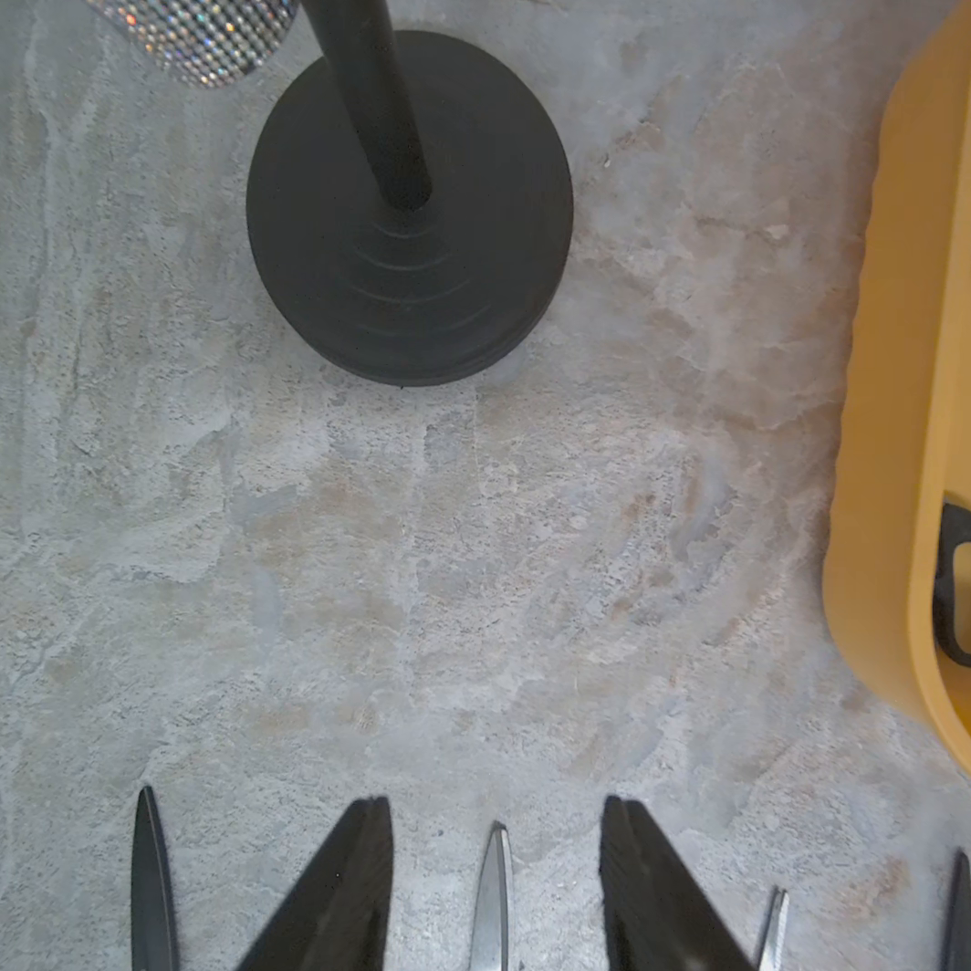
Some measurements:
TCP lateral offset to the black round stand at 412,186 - 2.9 cm to the left
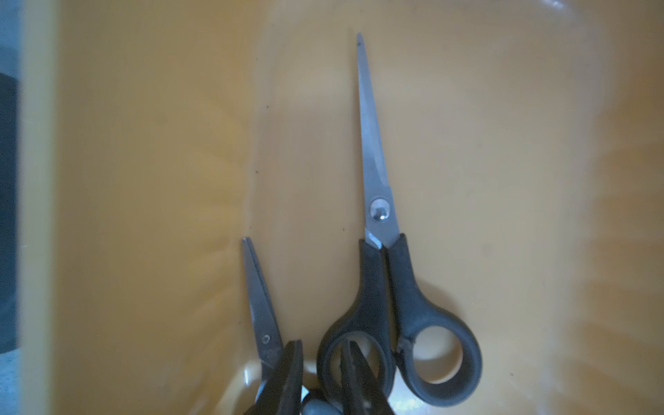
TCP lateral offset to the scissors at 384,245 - 2.4 cm to the right
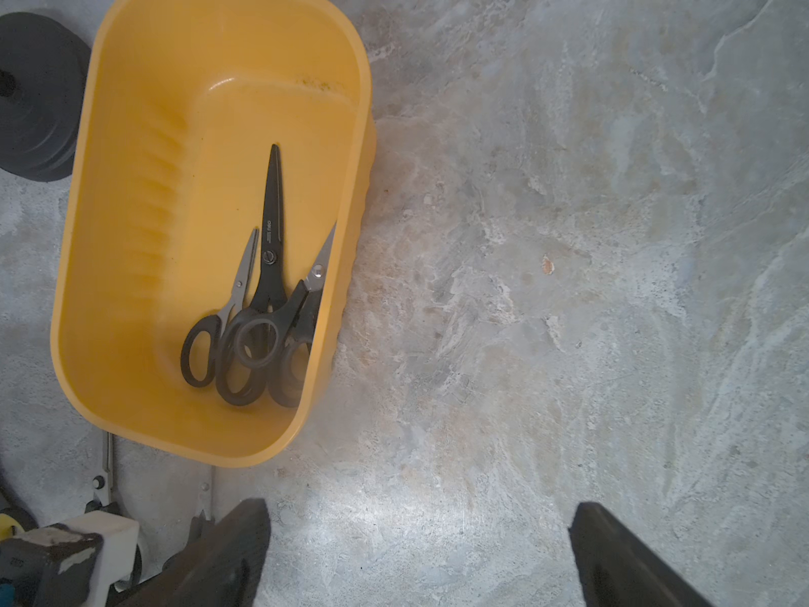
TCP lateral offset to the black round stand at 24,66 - 29.7 cm to the left
